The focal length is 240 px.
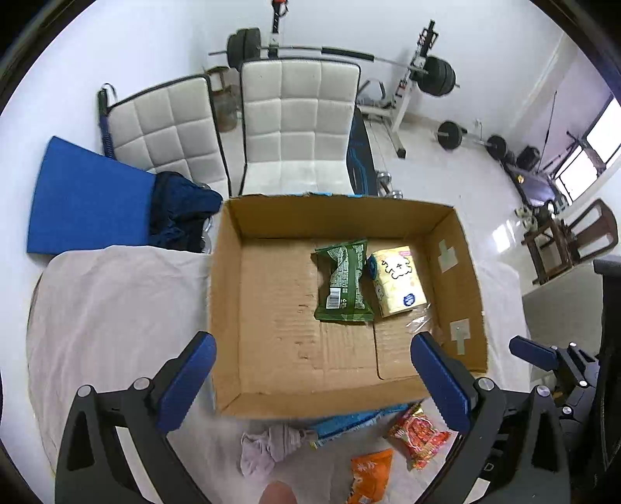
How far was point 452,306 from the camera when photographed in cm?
31.9

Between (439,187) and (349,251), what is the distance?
5.042 feet

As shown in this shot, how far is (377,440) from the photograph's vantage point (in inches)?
10.57

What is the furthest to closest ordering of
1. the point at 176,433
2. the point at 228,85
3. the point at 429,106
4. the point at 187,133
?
the point at 429,106
the point at 228,85
the point at 187,133
the point at 176,433

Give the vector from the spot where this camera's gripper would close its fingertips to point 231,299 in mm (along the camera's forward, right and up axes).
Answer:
(164, -105, -12)

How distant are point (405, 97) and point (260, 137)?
1.309m

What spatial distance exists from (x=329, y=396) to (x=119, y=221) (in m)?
0.678

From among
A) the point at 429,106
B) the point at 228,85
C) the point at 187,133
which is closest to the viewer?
the point at 187,133

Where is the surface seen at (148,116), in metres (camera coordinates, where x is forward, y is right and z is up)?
(0.496, -0.499, 0.450)

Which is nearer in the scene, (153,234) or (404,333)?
(404,333)

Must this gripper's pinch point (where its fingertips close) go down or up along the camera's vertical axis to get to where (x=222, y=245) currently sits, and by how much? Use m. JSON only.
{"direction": "up", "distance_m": 0.056}

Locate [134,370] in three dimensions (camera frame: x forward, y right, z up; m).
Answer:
(0.263, -0.273, -0.164)

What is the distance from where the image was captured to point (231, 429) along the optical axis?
0.257m

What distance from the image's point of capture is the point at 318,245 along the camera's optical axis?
37.9cm

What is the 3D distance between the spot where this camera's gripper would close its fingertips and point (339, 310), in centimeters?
19.9

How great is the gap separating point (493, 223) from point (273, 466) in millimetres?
1982

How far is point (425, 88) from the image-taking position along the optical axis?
1.172 meters

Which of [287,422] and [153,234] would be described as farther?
[153,234]

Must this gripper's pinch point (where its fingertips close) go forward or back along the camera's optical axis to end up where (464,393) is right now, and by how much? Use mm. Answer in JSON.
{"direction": "back", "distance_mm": 70}

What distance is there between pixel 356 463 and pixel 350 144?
1.453 metres

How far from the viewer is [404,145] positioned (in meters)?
1.637

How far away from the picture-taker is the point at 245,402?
0.241 m

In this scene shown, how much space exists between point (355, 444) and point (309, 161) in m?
0.904

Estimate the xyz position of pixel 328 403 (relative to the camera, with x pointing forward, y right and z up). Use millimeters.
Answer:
(239, 18, -161)

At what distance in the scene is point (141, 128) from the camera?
514 millimetres

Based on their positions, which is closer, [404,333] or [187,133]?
[404,333]

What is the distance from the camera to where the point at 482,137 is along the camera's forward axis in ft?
5.960
